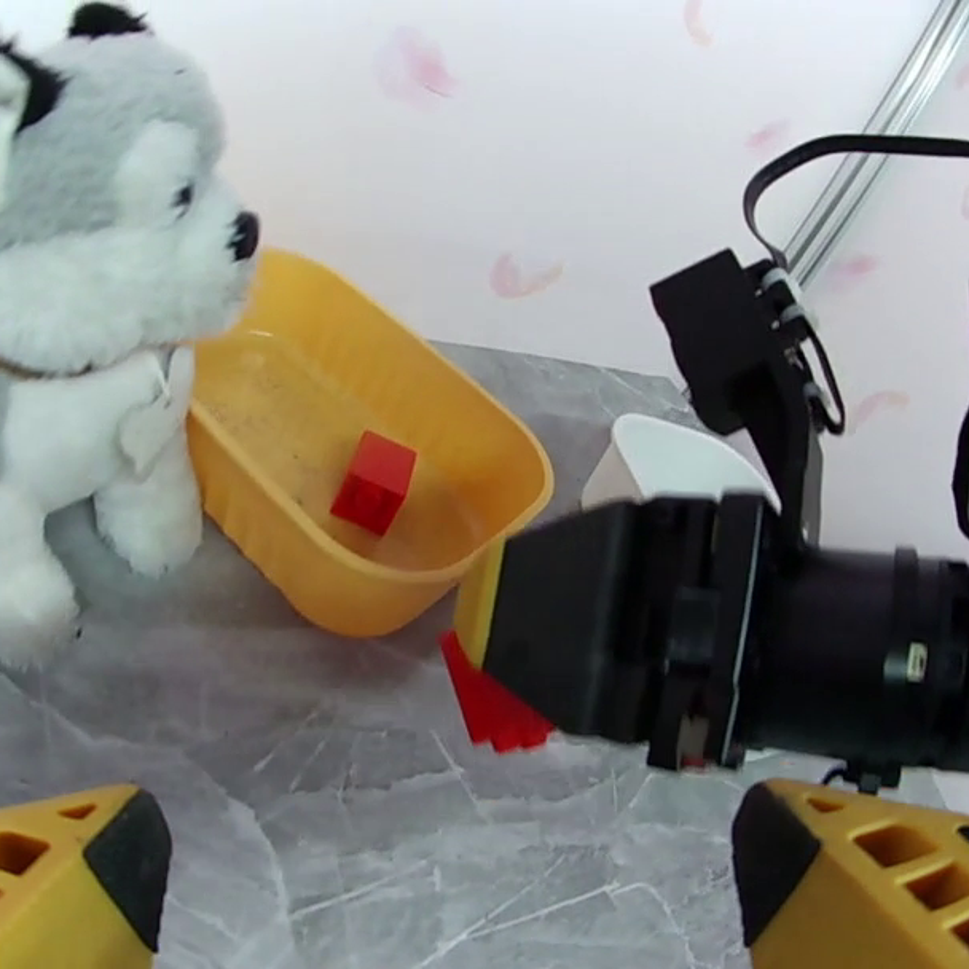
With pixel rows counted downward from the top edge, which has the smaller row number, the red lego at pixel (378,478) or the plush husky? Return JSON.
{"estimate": "the plush husky"}
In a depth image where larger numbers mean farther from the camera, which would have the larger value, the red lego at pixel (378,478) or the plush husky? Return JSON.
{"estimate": "the red lego"}
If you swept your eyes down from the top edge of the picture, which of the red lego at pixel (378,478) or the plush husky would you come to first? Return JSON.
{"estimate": "the plush husky"}
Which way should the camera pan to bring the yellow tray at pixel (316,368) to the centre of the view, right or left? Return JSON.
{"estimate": "left"}
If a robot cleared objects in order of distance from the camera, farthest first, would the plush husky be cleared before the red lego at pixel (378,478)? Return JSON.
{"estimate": "no"}
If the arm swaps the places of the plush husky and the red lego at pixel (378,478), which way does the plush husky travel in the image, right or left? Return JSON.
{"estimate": "right"}
